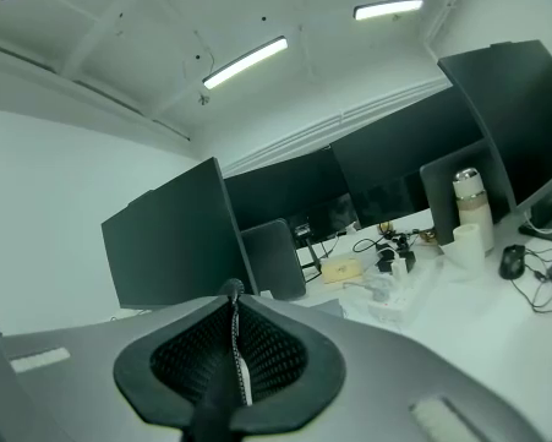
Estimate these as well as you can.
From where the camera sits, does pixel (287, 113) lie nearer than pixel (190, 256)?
No
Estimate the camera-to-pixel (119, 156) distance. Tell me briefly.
Roughly 1.69 m from the viewpoint.
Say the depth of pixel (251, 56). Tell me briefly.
The camera is 1.83 m from pixel (251, 56).
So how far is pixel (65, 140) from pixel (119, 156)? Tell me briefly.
Somewhere around 0.71 m.
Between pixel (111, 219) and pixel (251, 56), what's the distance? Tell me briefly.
Just about 2.51 m.
